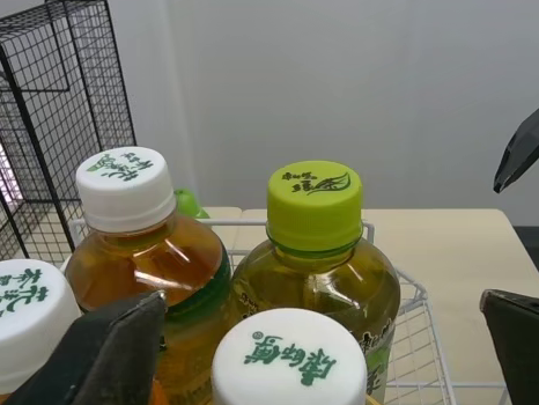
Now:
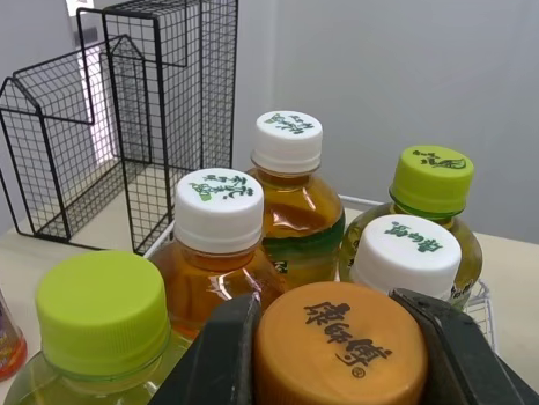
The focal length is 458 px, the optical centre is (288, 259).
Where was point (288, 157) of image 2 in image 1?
[125, 212]
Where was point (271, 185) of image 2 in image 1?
[121, 247]
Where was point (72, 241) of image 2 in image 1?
out of view
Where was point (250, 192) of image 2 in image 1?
[42, 295]
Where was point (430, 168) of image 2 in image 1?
[305, 196]
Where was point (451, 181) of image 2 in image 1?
[334, 208]
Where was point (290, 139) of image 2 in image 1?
[122, 189]
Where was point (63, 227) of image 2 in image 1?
out of view
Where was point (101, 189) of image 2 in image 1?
[0, 242]
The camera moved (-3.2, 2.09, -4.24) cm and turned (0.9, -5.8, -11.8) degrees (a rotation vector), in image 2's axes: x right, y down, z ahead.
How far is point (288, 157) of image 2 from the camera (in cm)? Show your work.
Same point in image 1: (125, 212)
Lens distortion: small
Corrected for the turn = (125, 212) rotated by (-0.9, 5.8, 11.8) degrees = (187, 194)
Disparity in x = 187 - 288 = -101 px
Pixels from centre = 187 - 288 = -101 px
Depth = (focal length · move right - pixels from centre · move ahead) / disparity = (458 · (-3.2) - (-101) · (-4.24)) / (-101) = (-1465.6 - 428.24) / (-101) = -1893.84 / (-101) = 18.8 cm
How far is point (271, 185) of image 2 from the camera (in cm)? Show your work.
Same point in image 1: (121, 247)
Lens distortion: small
Corrected for the turn = (121, 247) rotated by (-0.9, 5.8, 11.8) degrees = (177, 226)
Disparity in x = 177 - 271 = -94 px
Pixels from centre = 177 - 288 = -111 px
Depth = (focal length · move right - pixels from centre · move ahead) / disparity = (458 · (-3.2) - (-111) · (-4.24)) / (-94) = (-1465.6 - 470.64) / (-94) = -1936.24 / (-94) = 20.6 cm
